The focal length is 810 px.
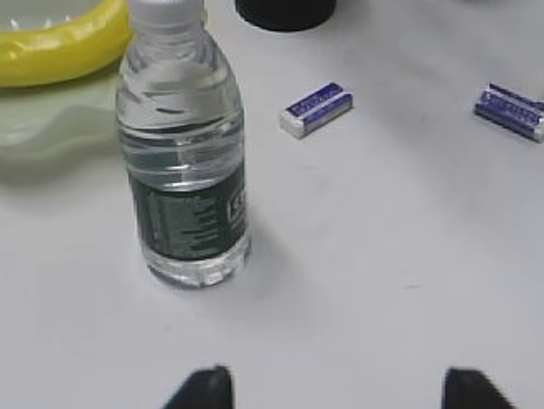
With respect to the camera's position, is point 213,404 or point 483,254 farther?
point 483,254

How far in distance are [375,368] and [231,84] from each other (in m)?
0.157

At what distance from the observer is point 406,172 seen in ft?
1.631

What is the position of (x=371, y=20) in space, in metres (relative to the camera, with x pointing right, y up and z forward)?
(0.075, 0.138, 0.606)

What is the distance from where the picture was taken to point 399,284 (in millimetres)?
439

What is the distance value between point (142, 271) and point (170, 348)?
0.053 meters

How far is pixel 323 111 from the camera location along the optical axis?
519mm

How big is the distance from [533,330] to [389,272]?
8.1 cm

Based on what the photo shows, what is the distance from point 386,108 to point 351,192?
8.3 cm

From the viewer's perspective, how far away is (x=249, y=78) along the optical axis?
56.1 cm

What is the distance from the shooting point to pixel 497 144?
51.4cm

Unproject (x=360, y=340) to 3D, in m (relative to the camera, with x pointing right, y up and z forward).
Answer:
(0.045, -0.070, 0.415)

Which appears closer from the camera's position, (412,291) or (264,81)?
(412,291)

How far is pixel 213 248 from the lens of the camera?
415 millimetres

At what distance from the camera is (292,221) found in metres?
0.471

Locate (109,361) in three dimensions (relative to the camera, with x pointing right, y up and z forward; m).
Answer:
(-0.080, -0.078, 0.407)

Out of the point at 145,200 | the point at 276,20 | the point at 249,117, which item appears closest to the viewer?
the point at 145,200

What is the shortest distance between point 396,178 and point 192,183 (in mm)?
162

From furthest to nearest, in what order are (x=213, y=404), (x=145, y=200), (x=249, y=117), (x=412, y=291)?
(x=249, y=117)
(x=412, y=291)
(x=145, y=200)
(x=213, y=404)

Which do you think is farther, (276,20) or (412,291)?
(276,20)

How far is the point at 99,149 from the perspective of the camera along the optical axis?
0.511m

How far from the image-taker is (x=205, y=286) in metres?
0.437

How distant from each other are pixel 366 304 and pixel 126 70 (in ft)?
0.575
